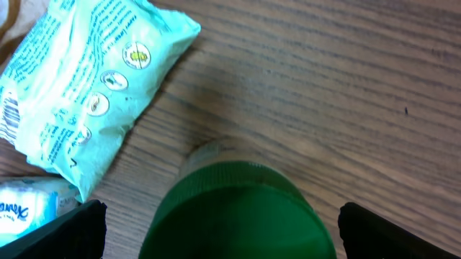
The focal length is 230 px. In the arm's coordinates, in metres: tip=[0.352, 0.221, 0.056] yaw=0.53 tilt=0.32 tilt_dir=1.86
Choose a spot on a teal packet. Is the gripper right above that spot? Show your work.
Teal packet: pixel (79, 93)
Spot straight below the gripper: (228, 214)
Gap right in the picture ≈ -0.076 m
Gap up in the picture ≈ 0.049 m
Picture right, in the arm's axes = (cos(yaw), sin(yaw)) = (cos(0.53), sin(0.53)) = (0.863, 0.506)
Picture up, in the arm's axes = (-sin(yaw), cos(yaw)) = (-0.506, 0.863)
Move = gap right × picture right + gap up × picture up = -0.076 × (0.863, 0.506) + 0.049 × (-0.506, 0.863) = (-0.090, 0.004) m
Target = tip + move = (0.352, 0.221) + (-0.090, 0.004) = (0.262, 0.225) m
Length of the move = √((-0.090)² + 0.004²) = 0.090 m
Lined up (within 0.02 m)? 0.090 ≥ 0.02, so no
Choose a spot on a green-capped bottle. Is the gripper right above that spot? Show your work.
Green-capped bottle: pixel (238, 211)
Spot straight below the gripper: (228, 214)
Gap right in the picture ≈ 0.002 m
Gap up in the picture ≈ 0.013 m
Picture right, in the arm's axes = (cos(yaw), sin(yaw)) = (cos(0.53), sin(0.53)) = (0.863, 0.506)
Picture up, in the arm's axes = (-sin(yaw), cos(yaw)) = (-0.506, 0.863)
Move = gap right × picture right + gap up × picture up = 0.002 × (0.863, 0.506) + 0.013 × (-0.506, 0.863) = (-0.005, 0.012) m
Target = tip + move = (0.352, 0.221) + (-0.005, 0.012) = (0.347, 0.233) m
Length of the move = √((-0.005)² + 0.012²) = 0.013 m
Lined up (within 0.02 m)? 0.013 < 0.02, so yes
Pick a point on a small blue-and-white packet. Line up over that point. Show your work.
Small blue-and-white packet: pixel (26, 205)
Spot straight below the gripper: (228, 214)
Gap right in the picture ≈ -0.107 m
Gap up in the picture ≈ -0.011 m, after correcting for the viewing angle (in raw pixels, the point is above the landing spot)
Picture right, in the arm's axes = (cos(yaw), sin(yaw)) = (cos(0.53), sin(0.53)) = (0.863, 0.506)
Picture up, in the arm's axes = (-sin(yaw), cos(yaw)) = (-0.506, 0.863)
Move = gap right × picture right + gap up × picture up = -0.107 × (0.863, 0.506) + (-0.011) × (-0.506, 0.863) = (-0.087, -0.064) m
Target = tip + move = (0.352, 0.221) + (-0.087, -0.064) = (0.265, 0.157) m
Length of the move = √((-0.087)² + (-0.064)²) = 0.108 m
Lined up to begin with (within 0.02 m)? 0.108 ≥ 0.02, so no
